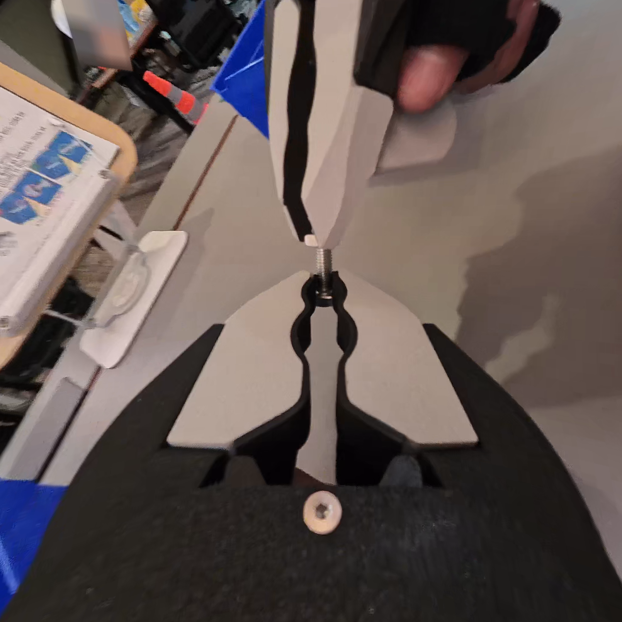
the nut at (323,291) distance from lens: 13.2 centimeters
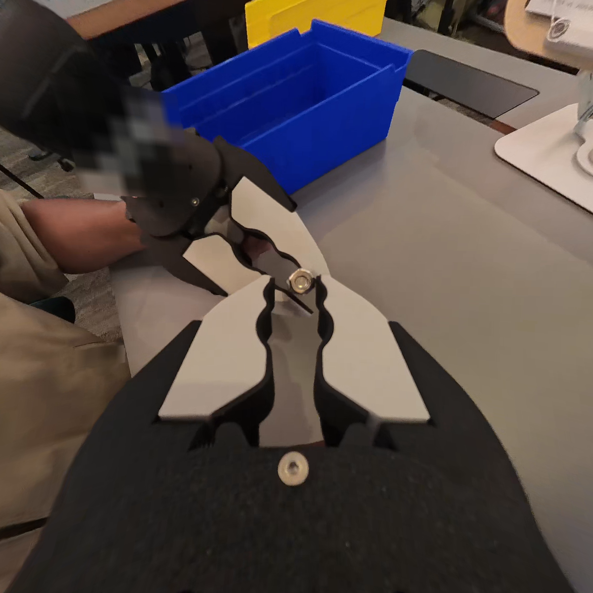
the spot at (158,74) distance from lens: 140.4 centimeters
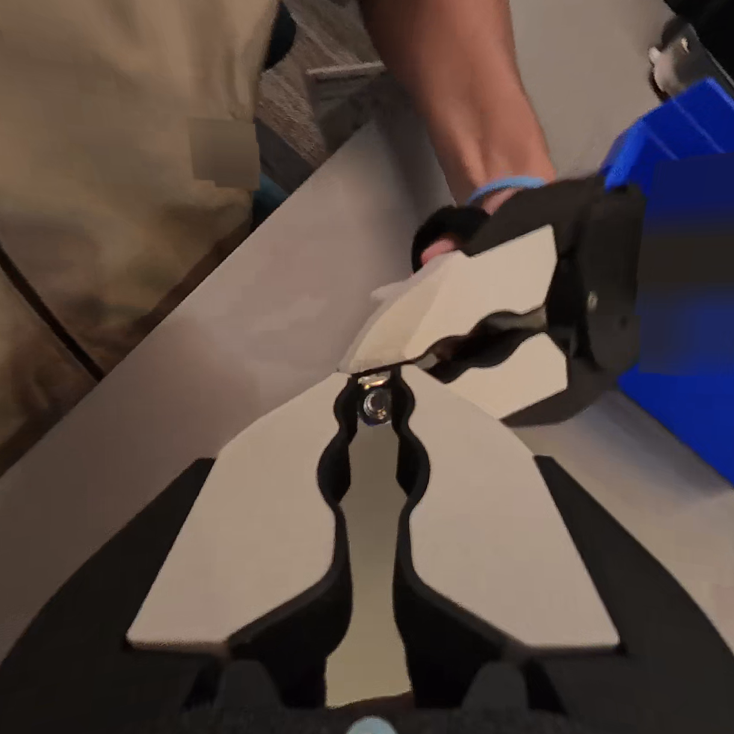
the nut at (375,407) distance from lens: 14.7 centimeters
